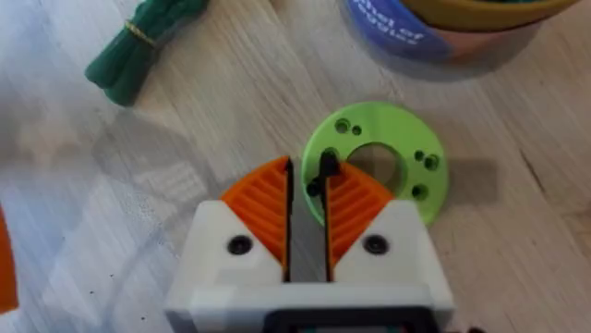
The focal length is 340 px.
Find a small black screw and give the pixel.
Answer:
(325, 166)

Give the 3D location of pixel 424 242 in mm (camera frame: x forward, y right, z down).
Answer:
(140, 52, 34)

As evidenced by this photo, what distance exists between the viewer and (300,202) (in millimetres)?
224

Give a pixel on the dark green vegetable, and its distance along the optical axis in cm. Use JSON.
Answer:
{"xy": [139, 46], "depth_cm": 21.5}

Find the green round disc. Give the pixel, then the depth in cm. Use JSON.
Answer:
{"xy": [379, 157], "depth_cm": 21.3}

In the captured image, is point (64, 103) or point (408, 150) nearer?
point (408, 150)

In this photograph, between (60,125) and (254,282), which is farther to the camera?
(60,125)

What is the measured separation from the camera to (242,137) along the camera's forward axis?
0.744ft

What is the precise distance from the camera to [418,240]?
142 millimetres

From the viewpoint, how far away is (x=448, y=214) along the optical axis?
0.720 feet

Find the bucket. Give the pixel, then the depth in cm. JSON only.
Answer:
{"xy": [442, 31], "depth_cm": 15.8}

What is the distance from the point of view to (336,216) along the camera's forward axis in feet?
0.533

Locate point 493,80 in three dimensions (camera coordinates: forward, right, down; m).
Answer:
(0.224, 0.129, -0.054)

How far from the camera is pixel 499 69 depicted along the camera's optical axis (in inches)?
8.81

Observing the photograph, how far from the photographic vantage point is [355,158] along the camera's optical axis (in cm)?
21.4

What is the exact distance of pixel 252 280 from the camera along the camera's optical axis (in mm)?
119

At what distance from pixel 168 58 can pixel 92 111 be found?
6.4cm

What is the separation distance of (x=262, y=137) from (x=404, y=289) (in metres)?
0.140

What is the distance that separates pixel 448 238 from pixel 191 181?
173 mm

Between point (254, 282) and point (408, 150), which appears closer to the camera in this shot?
point (254, 282)

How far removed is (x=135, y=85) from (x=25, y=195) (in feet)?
0.357
